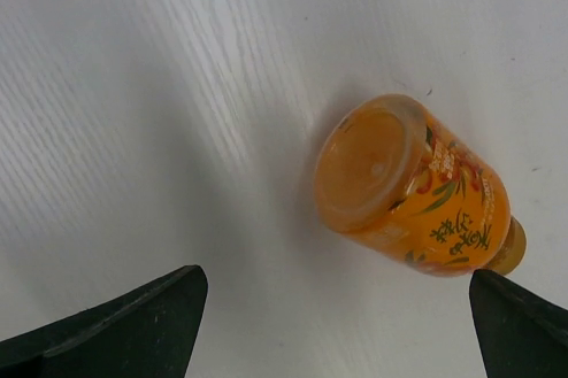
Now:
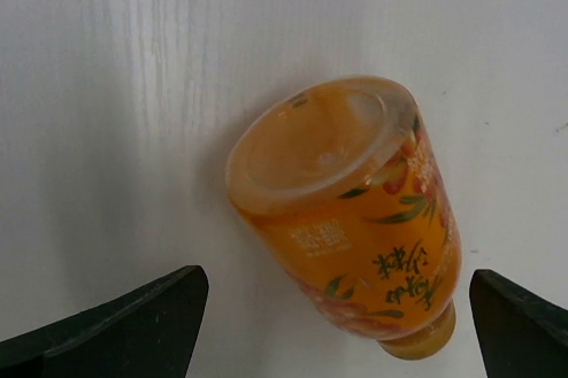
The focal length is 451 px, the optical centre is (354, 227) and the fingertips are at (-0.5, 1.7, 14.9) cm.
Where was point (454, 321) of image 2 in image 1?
[524, 234]
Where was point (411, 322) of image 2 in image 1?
[476, 260]
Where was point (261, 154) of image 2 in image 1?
[332, 182]
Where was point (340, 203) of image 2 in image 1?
[390, 212]
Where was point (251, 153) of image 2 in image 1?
[324, 183]
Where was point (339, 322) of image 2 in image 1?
[426, 273]
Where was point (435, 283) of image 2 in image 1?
[485, 229]
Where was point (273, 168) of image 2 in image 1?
[342, 191]
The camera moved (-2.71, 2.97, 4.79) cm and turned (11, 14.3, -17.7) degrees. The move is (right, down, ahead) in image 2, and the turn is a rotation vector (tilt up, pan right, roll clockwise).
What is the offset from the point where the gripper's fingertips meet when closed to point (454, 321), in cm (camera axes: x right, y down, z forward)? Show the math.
Match in image 1: (524, 234)
Lens distortion: small
Without the rotation = (524, 234) rotated by (-11, -14.3, 17.7) degrees = (386, 352)
Disparity in x = 386 - 454 = -68 px
Pixels from centre = 386 - 354 = 32 px
Depth = (focal length × move right - pixels from centre × move ahead) / disparity = (451 × (-2.71) - 32 × 4.79) / (-68) = (-1222.21 - 153.28) / (-68) = -1375.49 / (-68) = 20.2 cm
Right of the camera = (x - centre x) × depth / focal length = (454 - 354) × 20.2 / 451 = 4.5 cm
Down from the camera = (y - centre y) × depth / focal length = (321 - 227) × 20.2 / 451 = 4.2 cm
From the fingertips = (right, down, depth) - fingertips = (4.5, 4.2, 20.2) - (-0.5, 1.7, 14.9) = (5.0, 2.5, 5.3) cm
Would closing now pinch that exact spot? no
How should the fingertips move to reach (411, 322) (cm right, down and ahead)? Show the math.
Match in image 1: (476, 260)
Lens distortion: small
Without the rotation = (476, 260) rotated by (-11, -14.3, 17.7) degrees = (335, 365)
Disparity in x = 335 - 411 = -76 px
Pixels from centre = 335 - 354 = -19 px
Depth = (focal length × move right - pixels from centre × move ahead) / disparity = (451 × (-2.71) - (-19) × 4.79) / (-76) = (-1222.21 - (-91.01)) / (-76) = -1131.2 / (-76) = 14.9 cm
Right of the camera = (x - centre x) × depth / focal length = (411 - 354) × 14.9 / 451 = 1.9 cm
Down from the camera = (y - centre y) × depth / focal length = (322 - 227) × 14.9 / 451 = 3.1 cm
From the fingertips = (right, down, depth) - fingertips = (1.9, 3.1, 14.9) - (-0.5, 1.7, 14.9) = (2.4, 1.4, 0.0) cm
Would closing now pinch that exact spot? maybe
